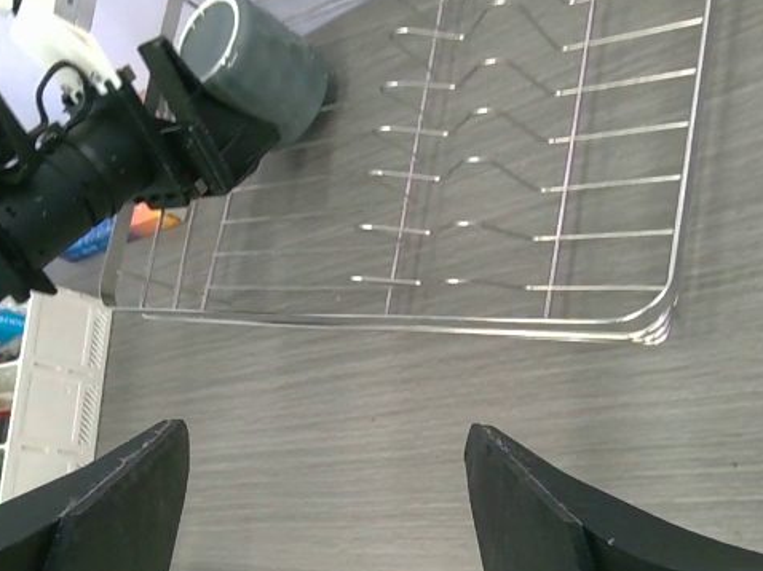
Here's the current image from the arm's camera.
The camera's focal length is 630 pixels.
To tow the dark grey mug further from the centre of the photo, which side of it should the rope be tied to, left or right?
Answer:
Left
To drag the dark grey mug toward the middle of the image, which side of it do you hold, right or left?
Answer:
Right
